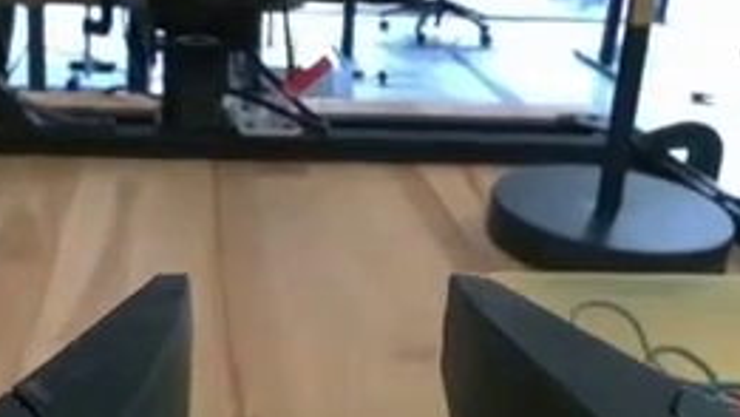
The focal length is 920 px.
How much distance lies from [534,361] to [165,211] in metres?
0.561

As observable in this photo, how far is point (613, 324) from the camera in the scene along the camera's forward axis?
0.438 metres

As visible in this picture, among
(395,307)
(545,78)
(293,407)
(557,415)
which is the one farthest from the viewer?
(545,78)

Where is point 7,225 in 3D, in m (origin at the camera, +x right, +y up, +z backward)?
(-0.234, -0.011, -0.573)

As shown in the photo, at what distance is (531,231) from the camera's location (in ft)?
1.948

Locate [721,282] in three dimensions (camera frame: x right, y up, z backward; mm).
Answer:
(157, -33, -444)

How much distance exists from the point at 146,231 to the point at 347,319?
16.1 cm

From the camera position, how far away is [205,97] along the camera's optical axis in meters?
0.721

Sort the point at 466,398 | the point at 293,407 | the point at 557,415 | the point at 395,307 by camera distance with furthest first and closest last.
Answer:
1. the point at 395,307
2. the point at 293,407
3. the point at 466,398
4. the point at 557,415

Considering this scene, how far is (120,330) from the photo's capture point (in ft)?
0.284

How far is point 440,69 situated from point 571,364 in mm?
4441

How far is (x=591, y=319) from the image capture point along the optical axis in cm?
43.6

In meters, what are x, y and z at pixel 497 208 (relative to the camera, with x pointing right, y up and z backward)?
(0.081, 0.001, -0.625)

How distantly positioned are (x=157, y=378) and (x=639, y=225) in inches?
21.89

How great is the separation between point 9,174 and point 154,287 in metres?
0.611

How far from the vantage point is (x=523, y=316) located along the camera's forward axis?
97 mm

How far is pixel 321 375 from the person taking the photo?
1.491 ft

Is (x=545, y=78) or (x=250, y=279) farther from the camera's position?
(x=545, y=78)

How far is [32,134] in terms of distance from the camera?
70.0 centimetres

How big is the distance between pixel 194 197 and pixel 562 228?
251 mm

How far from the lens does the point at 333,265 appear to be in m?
0.568

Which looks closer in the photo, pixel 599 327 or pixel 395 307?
pixel 599 327

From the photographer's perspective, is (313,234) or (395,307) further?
(313,234)
